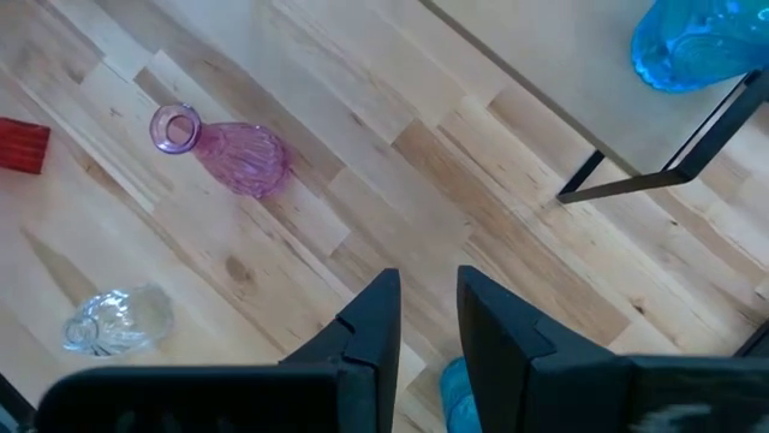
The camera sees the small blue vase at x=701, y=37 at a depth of 179 millimetres.
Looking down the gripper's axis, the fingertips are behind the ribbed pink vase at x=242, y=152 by 220 millimetres.
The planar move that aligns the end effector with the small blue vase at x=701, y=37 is 132 millimetres right and 70 millimetres up.
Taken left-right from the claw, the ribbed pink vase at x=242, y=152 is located 134 millimetres left.
